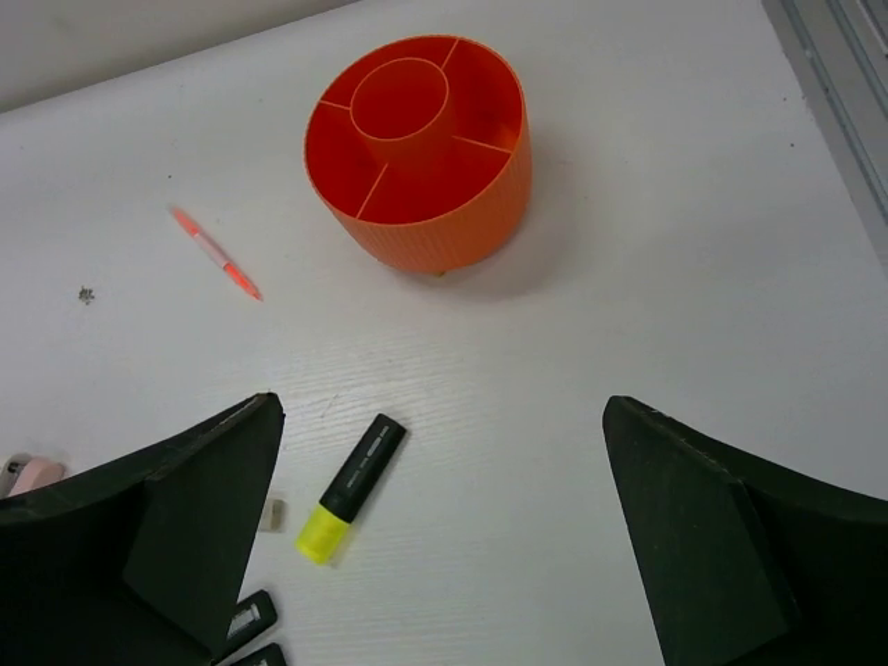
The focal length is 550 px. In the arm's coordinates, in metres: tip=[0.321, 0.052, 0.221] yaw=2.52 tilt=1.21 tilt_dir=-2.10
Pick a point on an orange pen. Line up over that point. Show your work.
Orange pen: at (183, 218)
Spot straight below the gripper: (527, 477)
Gap right in the image ≈ -0.296 m
Gap up in the image ≈ 0.233 m
Image right, in the arm's axes = (cos(yaw), sin(yaw)) = (cos(2.52), sin(2.52)) = (-0.813, 0.582)
Image up, in the arm's axes = (-sin(yaw), cos(yaw)) = (-0.582, -0.813)
Move = gap right × image right + gap up × image up = -0.296 × (-0.813, 0.582) + 0.233 × (-0.582, -0.813) = (0.105, -0.362) m
Target = tip + move = (0.321, 0.052) + (0.105, -0.362) = (0.426, -0.310) m
Distance to move = √(0.105² + (-0.362)²) = 0.377 m
Lined up before moving (within 0.02 m)? 0.377 ≥ 0.02, so no
